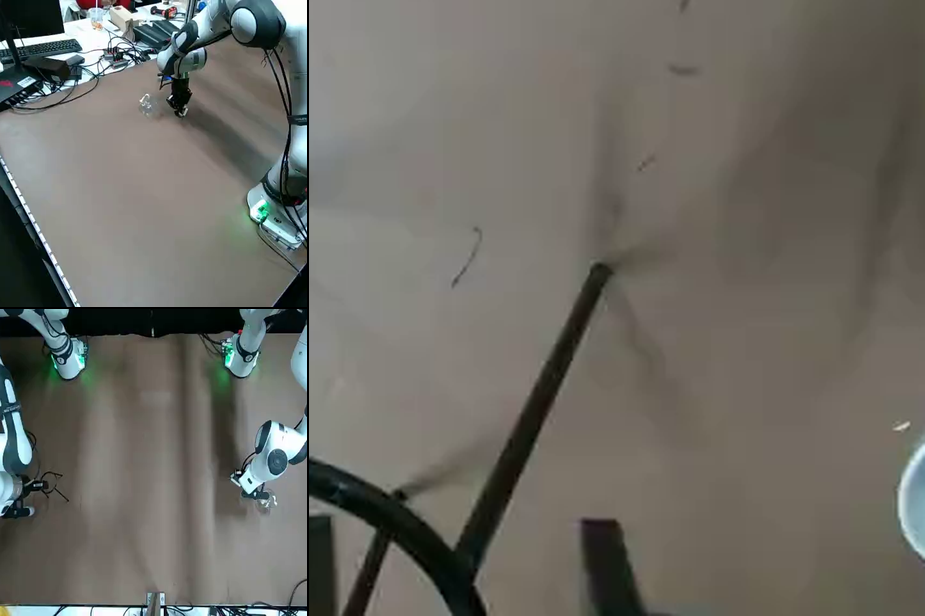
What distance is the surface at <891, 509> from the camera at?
Approximately 29.1 cm.
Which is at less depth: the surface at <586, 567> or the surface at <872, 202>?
The surface at <586, 567>, I think.
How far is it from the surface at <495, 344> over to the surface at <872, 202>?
Roughly 11.7 cm.
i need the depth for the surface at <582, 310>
Approximately 25.2 cm.
